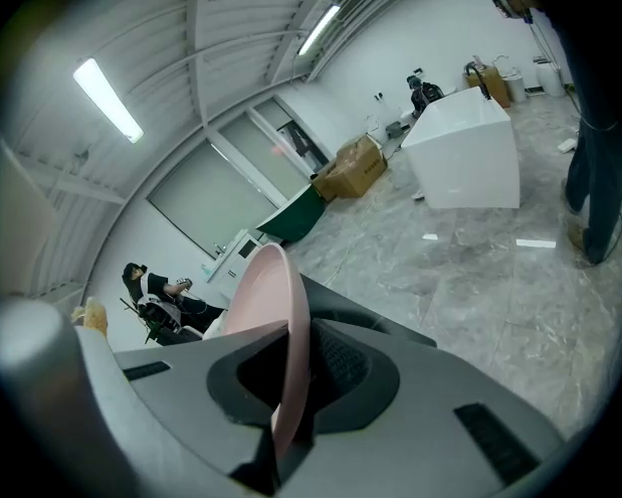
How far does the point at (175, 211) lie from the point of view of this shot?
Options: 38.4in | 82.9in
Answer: 82.9in
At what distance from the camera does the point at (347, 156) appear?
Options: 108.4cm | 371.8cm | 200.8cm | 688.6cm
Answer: 200.8cm
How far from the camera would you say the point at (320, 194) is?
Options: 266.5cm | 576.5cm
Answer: 266.5cm
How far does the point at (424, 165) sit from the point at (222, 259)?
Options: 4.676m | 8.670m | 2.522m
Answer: 2.522m
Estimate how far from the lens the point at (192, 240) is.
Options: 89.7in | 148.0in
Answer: 89.7in
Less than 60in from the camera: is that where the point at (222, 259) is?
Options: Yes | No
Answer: No
